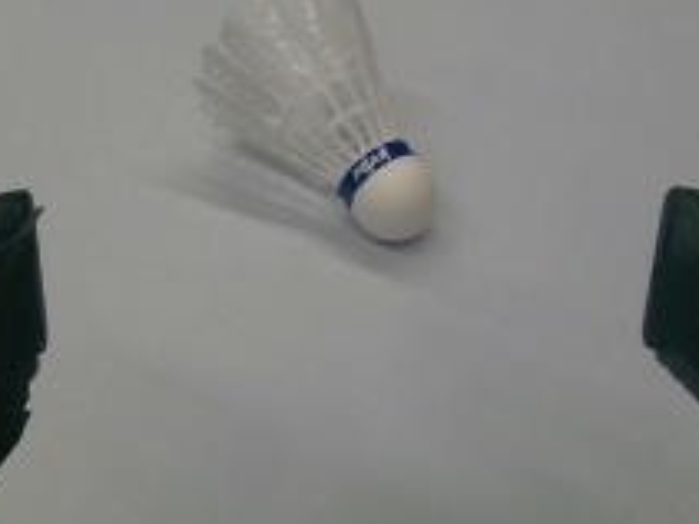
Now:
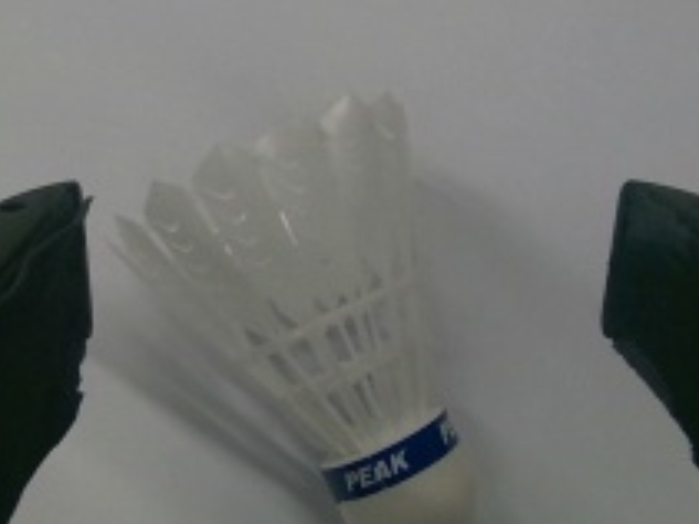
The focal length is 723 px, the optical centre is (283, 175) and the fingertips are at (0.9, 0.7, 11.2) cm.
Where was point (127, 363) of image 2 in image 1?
[190, 188]
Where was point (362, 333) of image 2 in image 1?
[347, 93]
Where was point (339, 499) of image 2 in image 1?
[347, 199]
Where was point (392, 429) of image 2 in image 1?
[373, 144]
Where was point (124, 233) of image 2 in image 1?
[199, 89]
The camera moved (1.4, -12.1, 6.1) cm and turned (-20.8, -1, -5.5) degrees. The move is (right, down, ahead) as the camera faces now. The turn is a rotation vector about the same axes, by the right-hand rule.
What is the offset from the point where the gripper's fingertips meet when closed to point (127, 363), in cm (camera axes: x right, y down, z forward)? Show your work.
In image 1: (190, 188)
Lens distortion: small
Without the rotation = (190, 188) rotated by (20.8, 1, 5.5) degrees = (210, -93)
Shift in y = -93 - 363 = -456 px
Pixels from centre = -93 - 175 = -268 px
Depth = (focal length * move down - pixels from centre * move ahead) / shift = (723 * (-12.1) - (-268) * 6.1) / (-456) = (-8748.3 - (-1634.8)) / (-456) = -7113.5 / (-456) = 15.6 cm
Right of the camera = (x - centre x) * depth / focal length = (127 - 283) * 15.6 / 723 = -3.4 cm
Down from the camera = (y - centre y) * depth / focal length = (363 - 175) * 15.6 / 723 = 4.1 cm
From the fingertips = (right, down, depth) - fingertips = (-3.4, 4.1, 15.6) - (0.9, 0.7, 11.2) = (-4.3, 3.4, 4.4) cm
If I closed now, would that point be between the fingertips? no
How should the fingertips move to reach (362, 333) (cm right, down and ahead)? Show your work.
In image 1: (347, 93)
Lens distortion: small
Without the rotation = (347, 93) rotated by (20.8, 1, 5.5) degrees = (390, -189)
Shift in y = -189 - 333 = -522 px
Pixels from centre = -189 - 175 = -364 px
Depth = (focal length * move down - pixels from centre * move ahead) / shift = (723 * (-12.1) - (-364) * 6.1) / (-522) = (-8748.3 - (-2220.4)) / (-522) = -6527.9 / (-522) = 12.5 cm
Right of the camera = (x - centre x) * depth / focal length = (362 - 283) * 12.5 / 723 = 1.4 cm
Down from the camera = (y - centre y) * depth / focal length = (333 - 175) * 12.5 / 723 = 2.7 cm
From the fingertips = (right, down, depth) - fingertips = (1.4, 2.7, 12.5) - (0.9, 0.7, 11.2) = (0.5, 2.0, 1.3) cm
If I closed now, would that point be between the fingertips? no
